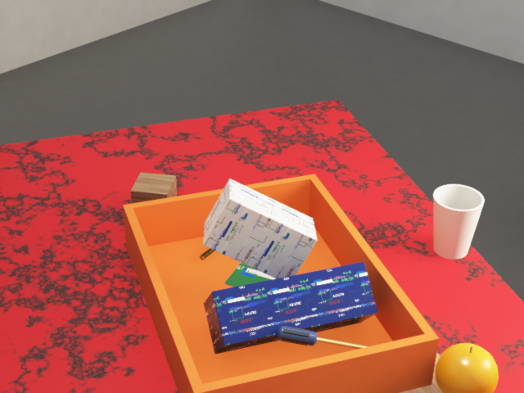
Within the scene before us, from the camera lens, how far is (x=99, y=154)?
61.50 inches

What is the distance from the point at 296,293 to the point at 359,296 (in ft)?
0.268

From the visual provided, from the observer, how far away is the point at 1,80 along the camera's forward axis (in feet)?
12.789

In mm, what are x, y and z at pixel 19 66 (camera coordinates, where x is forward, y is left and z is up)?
(4021, 1105, 591)

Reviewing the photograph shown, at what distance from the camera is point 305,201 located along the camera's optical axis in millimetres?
1375

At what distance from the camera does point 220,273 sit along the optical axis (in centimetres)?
126.9

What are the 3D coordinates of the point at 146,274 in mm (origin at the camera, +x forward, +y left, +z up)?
(1165, 152, -103)

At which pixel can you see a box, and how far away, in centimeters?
[289, 306], 109.6 centimeters

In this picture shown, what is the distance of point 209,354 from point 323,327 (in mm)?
151

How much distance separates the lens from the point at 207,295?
1226mm

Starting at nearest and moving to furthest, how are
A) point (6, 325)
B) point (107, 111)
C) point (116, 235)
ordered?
1. point (6, 325)
2. point (116, 235)
3. point (107, 111)

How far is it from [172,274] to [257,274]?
0.122 meters

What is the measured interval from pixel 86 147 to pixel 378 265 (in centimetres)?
64.9

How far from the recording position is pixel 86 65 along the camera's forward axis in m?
4.047

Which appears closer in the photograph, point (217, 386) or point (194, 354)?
point (217, 386)

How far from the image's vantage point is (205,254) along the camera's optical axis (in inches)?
50.83

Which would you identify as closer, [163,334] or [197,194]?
[163,334]

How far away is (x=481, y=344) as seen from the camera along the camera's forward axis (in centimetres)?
115.4
